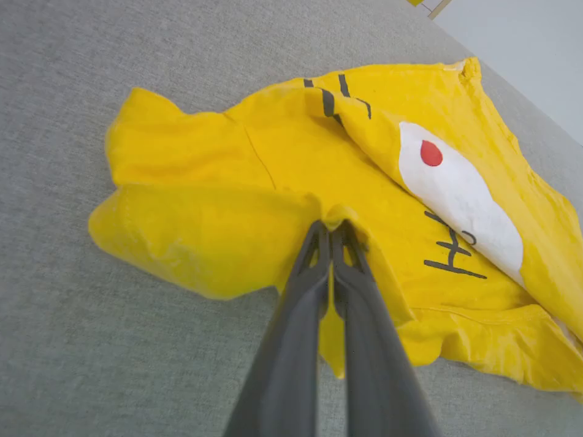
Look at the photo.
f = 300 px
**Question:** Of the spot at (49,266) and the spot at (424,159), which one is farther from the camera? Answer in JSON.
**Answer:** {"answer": "spot at (424,159)"}

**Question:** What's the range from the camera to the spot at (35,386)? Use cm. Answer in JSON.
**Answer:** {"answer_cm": 12.4}

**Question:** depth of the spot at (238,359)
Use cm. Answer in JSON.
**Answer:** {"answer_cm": 15.3}

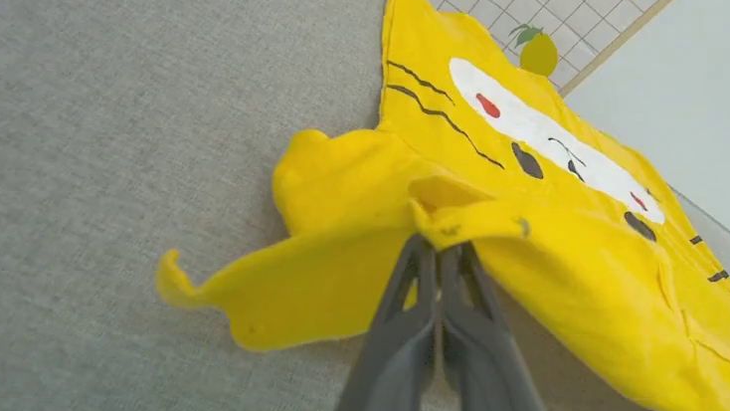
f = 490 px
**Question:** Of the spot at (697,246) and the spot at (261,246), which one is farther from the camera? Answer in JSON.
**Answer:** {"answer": "spot at (697,246)"}

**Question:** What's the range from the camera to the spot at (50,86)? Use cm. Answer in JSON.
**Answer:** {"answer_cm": 19.0}

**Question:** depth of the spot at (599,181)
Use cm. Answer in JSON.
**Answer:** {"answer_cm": 36.2}

